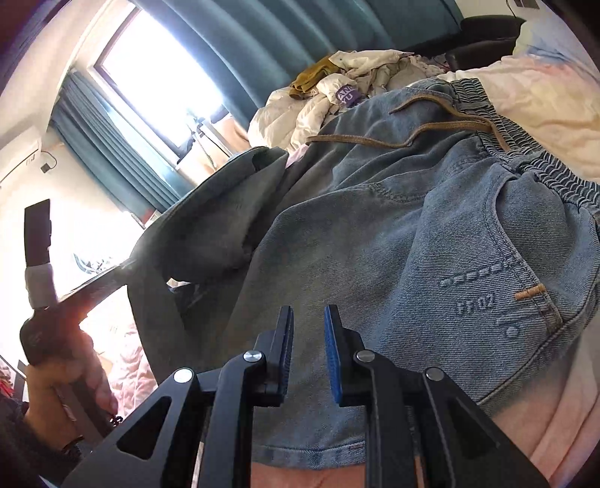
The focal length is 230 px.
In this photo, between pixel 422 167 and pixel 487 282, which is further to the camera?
pixel 422 167

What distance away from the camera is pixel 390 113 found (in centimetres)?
26.5

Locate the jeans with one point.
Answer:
(412,244)

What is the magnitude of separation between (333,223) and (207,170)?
1479mm

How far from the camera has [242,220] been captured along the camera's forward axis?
0.267 m

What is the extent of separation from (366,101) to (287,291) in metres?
0.318

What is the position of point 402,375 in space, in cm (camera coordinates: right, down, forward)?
(3.5, 4.4, 6.8)

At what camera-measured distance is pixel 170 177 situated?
4.802 ft

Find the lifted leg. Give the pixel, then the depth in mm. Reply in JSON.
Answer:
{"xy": [225, 210], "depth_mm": 268}

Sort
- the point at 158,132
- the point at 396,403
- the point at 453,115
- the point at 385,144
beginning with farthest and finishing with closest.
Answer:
the point at 158,132
the point at 385,144
the point at 453,115
the point at 396,403

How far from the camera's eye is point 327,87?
2.421 feet

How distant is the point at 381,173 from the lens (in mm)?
252

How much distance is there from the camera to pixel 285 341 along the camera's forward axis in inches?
3.61

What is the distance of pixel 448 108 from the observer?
0.650 feet

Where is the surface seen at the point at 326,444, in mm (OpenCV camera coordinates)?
(13, 120, 106)

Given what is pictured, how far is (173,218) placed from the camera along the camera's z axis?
23.3 cm

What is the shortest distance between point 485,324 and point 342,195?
0.622 feet

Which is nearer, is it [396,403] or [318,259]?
[396,403]

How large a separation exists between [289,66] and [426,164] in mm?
1299
